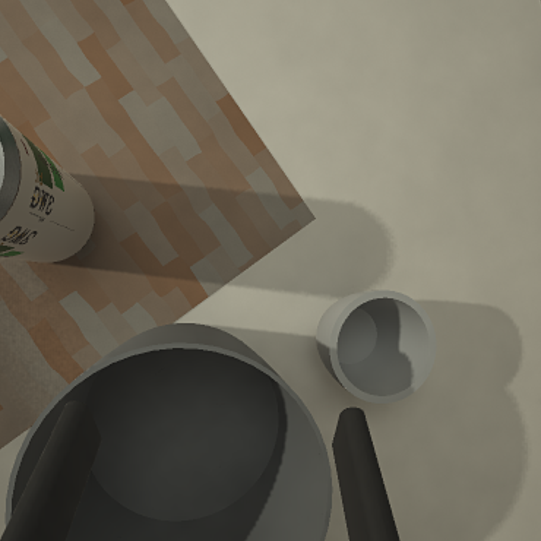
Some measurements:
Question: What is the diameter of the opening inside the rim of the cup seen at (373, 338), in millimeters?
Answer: about 63 mm

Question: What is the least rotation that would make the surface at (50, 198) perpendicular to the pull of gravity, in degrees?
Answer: about 90 deg

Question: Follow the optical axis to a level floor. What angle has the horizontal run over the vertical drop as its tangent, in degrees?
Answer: about 12 deg

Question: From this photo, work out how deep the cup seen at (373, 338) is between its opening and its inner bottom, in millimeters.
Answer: about 51 mm

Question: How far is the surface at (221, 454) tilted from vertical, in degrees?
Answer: about 90 deg

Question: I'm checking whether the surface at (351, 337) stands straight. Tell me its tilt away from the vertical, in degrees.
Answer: about 90 deg

